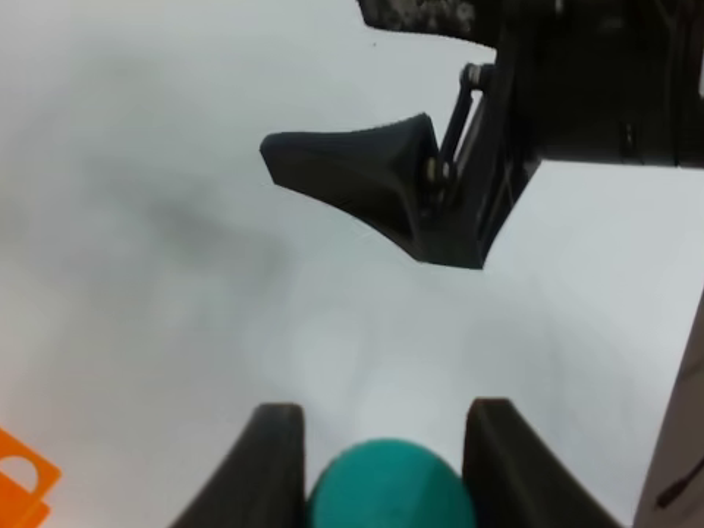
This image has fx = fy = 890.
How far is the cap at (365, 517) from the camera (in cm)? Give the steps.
Actual size ≈ 1.9 cm
Endpoints: (305, 517), (474, 517)
Size in the image = 474 − 305 = 169 px
Distance = focal length × actual size ÷ size in the image = 890 × 1.9 ÷ 169 = 10.0 cm
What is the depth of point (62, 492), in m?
0.34
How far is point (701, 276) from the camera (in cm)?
52.5
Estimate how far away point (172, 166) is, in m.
0.43
